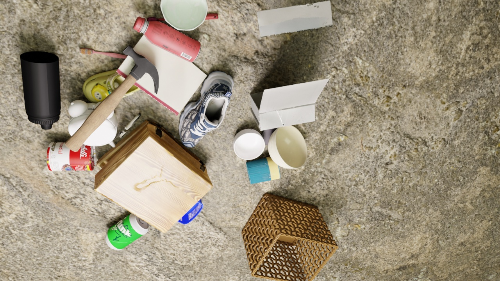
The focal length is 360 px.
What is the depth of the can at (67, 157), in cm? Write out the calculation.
Opposite edges: (46, 156), (95, 156)
Actual span across the view ≈ 14.8 cm
Span in the image = 95 - 46 = 49 px
Depth = focal length × actual span / span in the image = 360 × 14.8 / 49 = 108.7 cm
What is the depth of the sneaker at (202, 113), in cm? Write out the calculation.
Opposite edges: (231, 76), (183, 144)
Actual span across the view ≈ 24.7 cm
Span in the image = √((231 - 183)² + (144 - 76)²) = 83 px
Depth = focal length × actual span / span in the image = 360 × 24.7 / 83 = 107.1 cm
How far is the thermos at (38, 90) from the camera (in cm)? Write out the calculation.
Opposite edges: (39, 51), (43, 129)
Actual span across the view ≈ 21.0 cm
Span in the image = √((43 - 39)² + (129 - 51)²) = 78 px
Depth = focal length × actual span / span in the image = 360 × 21.0 / 78 = 96.9 cm
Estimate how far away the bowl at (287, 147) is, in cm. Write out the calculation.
Opposite edges: (289, 125), (289, 168)
Actual span across the view ≈ 14.3 cm
Span in the image = 168 - 125 = 43 px
Depth = focal length × actual span / span in the image = 360 × 14.3 / 43 = 119.7 cm
